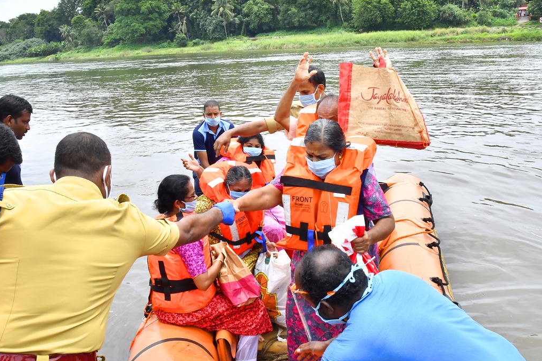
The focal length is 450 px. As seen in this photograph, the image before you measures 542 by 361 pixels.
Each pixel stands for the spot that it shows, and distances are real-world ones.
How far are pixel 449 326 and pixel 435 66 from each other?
72.9 ft

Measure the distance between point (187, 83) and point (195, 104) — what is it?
6.38 metres

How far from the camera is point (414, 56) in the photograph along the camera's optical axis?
27.5m

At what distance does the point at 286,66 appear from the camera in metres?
26.5

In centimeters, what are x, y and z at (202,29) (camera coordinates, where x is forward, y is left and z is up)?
(6463, 989, 2175)

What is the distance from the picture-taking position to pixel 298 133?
4.17 meters

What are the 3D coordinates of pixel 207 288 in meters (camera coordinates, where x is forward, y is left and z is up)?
(3.39, 0.48, -0.82)

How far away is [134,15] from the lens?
221 feet

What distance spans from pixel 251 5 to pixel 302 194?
62.8m

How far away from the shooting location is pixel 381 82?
403 centimetres

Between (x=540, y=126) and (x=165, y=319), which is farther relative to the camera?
(x=540, y=126)

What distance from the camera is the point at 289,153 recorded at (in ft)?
10.9

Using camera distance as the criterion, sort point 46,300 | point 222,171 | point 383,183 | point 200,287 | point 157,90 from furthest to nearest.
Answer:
point 157,90, point 383,183, point 222,171, point 200,287, point 46,300

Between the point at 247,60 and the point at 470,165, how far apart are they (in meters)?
27.1

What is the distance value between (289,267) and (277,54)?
120 feet

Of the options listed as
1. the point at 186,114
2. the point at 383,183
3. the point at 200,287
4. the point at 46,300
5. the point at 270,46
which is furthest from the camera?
the point at 270,46

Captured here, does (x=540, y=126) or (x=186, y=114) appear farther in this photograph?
(x=186, y=114)

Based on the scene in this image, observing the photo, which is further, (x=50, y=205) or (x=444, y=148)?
(x=444, y=148)

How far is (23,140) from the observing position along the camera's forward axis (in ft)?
42.9

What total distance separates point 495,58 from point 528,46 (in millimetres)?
7576

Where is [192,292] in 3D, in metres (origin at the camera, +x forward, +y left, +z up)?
(3.40, 0.60, -0.85)

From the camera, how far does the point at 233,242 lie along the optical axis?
13.5ft

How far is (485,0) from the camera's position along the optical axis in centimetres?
5311
